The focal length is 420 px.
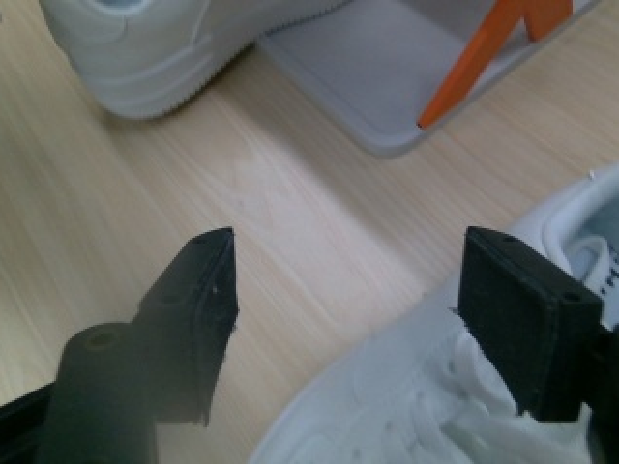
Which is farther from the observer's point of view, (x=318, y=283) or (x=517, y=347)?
(x=318, y=283)

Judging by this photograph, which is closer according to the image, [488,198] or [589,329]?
[589,329]

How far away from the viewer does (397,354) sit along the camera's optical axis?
0.757ft

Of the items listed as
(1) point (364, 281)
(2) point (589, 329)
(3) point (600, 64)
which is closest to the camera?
(2) point (589, 329)

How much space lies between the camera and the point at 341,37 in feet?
1.02

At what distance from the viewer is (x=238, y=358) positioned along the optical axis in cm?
23.9

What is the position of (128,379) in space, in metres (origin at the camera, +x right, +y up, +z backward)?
(-0.025, -0.020, -0.058)

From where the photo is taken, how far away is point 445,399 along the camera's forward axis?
0.22 metres

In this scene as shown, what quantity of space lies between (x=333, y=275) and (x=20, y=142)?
0.26 meters

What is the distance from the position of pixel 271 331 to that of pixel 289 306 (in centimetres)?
1.8

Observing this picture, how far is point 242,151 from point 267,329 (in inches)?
4.91

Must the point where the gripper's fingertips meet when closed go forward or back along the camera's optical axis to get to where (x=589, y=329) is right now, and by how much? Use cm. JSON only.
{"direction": "back", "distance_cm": 4.4}

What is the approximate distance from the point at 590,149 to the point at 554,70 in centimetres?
6.6

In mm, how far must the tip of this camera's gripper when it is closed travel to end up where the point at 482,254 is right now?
36

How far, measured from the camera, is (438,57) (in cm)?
29.5

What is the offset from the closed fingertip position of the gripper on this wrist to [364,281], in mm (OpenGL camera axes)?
(23, -23, -136)

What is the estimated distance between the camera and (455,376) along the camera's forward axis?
21.7cm

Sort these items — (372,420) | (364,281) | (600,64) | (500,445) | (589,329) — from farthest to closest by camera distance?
(600,64), (364,281), (372,420), (500,445), (589,329)

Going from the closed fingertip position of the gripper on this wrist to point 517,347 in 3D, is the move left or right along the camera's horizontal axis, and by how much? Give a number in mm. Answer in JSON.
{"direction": "right", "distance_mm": 30}

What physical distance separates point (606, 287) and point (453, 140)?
5.03 inches

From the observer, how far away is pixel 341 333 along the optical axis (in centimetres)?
23.8

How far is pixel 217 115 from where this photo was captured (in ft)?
1.01

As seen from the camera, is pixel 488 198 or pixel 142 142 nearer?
pixel 488 198

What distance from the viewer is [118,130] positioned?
12.33 inches

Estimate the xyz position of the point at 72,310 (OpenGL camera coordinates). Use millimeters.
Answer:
(-148, -49, -261)

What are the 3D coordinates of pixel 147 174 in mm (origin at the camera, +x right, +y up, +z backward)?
(-113, 40, -294)

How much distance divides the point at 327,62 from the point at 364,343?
0.20 m
